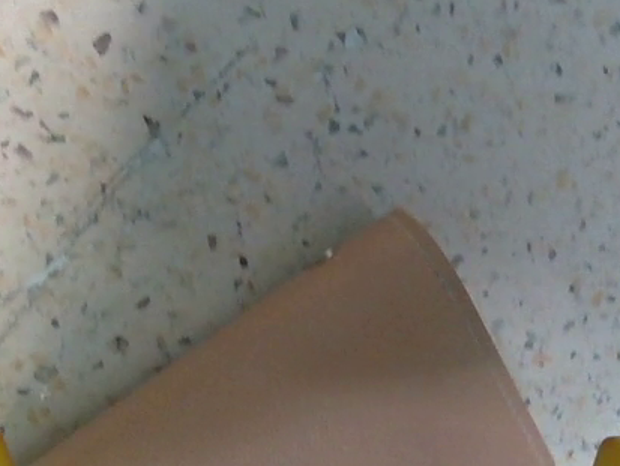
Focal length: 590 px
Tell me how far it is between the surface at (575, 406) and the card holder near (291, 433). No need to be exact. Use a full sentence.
Going straight from the surface at (575, 406) to the card holder near (291, 433) covers 0.08 metres.

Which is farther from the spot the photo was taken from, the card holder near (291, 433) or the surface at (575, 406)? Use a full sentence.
Checking the card holder near (291, 433) against the surface at (575, 406), the farther from the camera turns out to be the surface at (575, 406).

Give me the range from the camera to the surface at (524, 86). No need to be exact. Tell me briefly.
The camera depth at the surface at (524, 86) is 0.12 metres.

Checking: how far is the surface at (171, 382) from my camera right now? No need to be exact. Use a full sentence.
Judging by eye, the surface at (171, 382) is 0.10 metres from the camera.

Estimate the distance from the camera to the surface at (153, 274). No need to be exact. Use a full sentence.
The distance from the camera to the surface at (153, 274) is 0.11 metres.

